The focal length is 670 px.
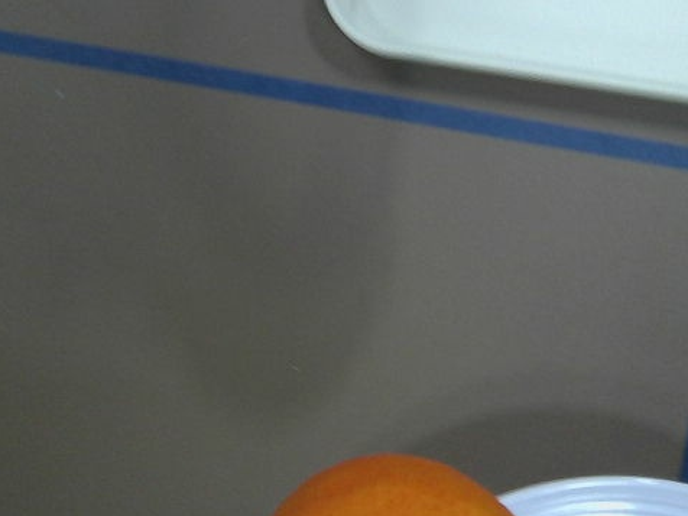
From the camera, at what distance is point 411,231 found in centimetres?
25.7

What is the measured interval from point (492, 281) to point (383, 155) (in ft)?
0.21

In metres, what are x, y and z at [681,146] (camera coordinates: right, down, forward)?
(0.128, -0.042, 0.253)

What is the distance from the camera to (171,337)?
0.857 feet

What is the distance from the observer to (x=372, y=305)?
256 mm

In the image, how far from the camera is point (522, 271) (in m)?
0.25

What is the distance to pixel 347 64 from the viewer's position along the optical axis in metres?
0.26

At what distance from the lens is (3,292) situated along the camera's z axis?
0.27m

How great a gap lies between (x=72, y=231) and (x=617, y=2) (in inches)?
9.06

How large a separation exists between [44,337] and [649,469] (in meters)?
0.23

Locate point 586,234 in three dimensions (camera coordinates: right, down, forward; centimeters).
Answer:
(9.1, -0.9, 25.3)

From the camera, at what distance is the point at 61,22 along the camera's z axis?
0.27 metres

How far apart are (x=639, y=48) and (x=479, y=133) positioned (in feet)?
0.23

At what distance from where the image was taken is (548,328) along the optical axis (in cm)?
25.1

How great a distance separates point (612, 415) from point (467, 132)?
0.12 meters

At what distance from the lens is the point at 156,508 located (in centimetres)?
25.9

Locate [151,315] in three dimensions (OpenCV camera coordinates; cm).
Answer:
(-7.5, 2.2, 26.2)

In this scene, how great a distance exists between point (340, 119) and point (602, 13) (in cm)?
10.8
